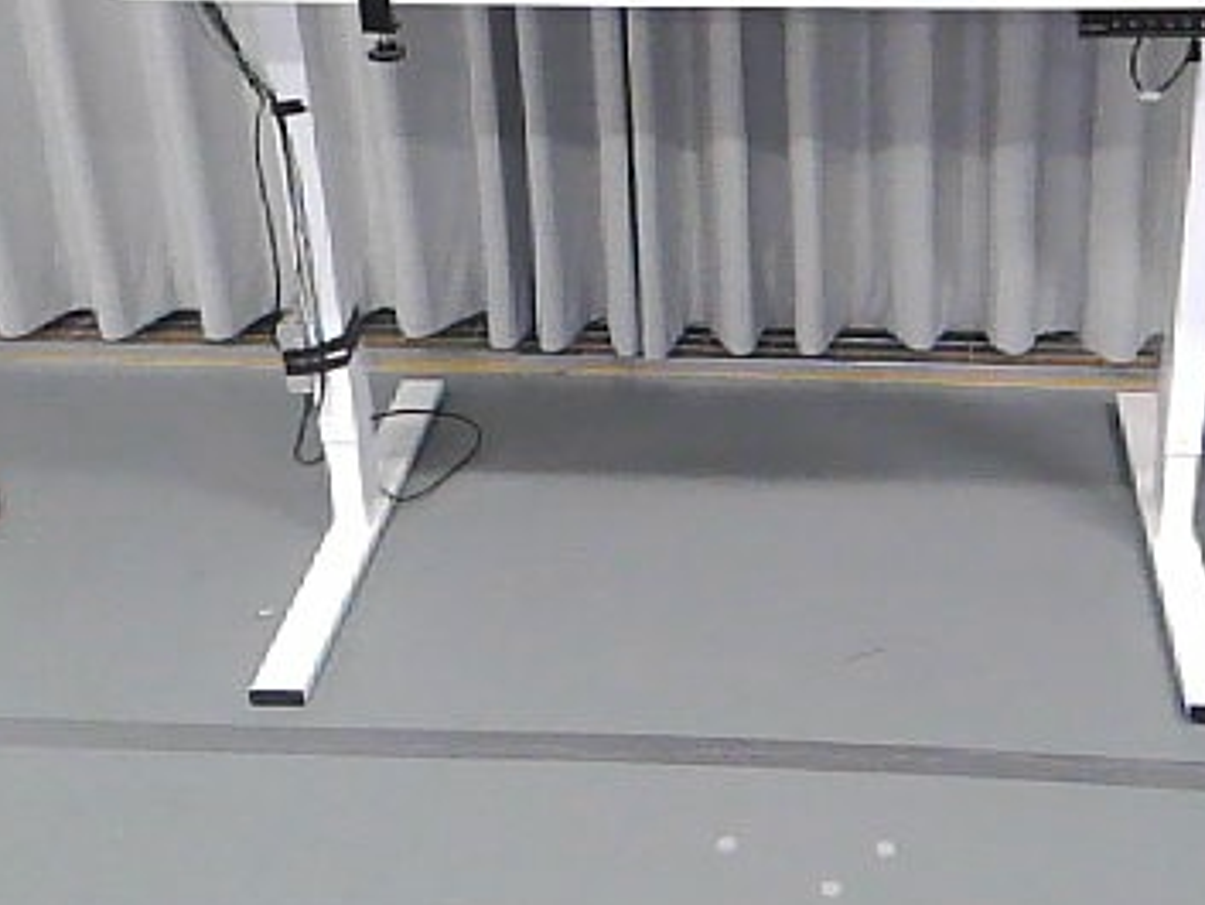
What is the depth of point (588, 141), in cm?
247.3
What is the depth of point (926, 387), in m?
2.545
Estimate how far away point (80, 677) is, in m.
1.982
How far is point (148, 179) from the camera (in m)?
2.626
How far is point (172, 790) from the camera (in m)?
1.807
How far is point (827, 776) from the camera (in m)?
1.841
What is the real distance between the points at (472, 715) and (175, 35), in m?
1.122
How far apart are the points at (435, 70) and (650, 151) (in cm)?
35.4
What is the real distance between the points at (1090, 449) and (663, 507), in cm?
60.9
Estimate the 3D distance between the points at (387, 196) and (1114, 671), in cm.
129.3
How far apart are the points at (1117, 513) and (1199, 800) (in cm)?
54.7
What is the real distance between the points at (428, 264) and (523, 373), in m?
0.229
